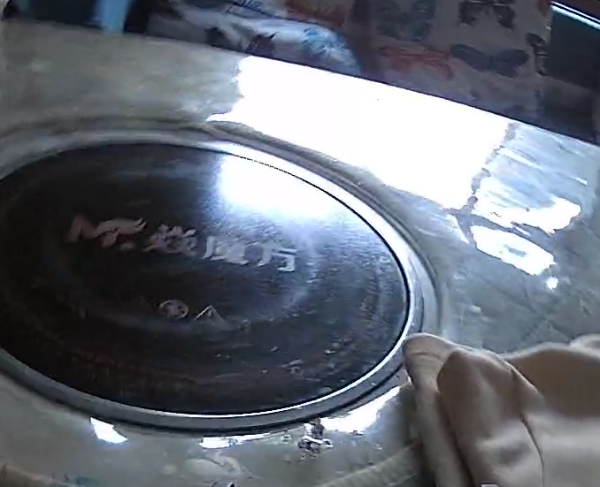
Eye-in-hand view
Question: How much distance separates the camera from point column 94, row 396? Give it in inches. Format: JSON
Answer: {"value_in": 9}

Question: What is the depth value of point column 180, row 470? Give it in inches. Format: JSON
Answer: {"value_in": 8}

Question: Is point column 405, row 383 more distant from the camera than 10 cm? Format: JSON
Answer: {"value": true}

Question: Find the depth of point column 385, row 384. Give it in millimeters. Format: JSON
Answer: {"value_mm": 268}

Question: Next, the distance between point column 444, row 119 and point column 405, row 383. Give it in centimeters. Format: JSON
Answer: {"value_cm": 38}

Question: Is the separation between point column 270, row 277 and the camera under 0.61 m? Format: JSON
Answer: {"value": true}

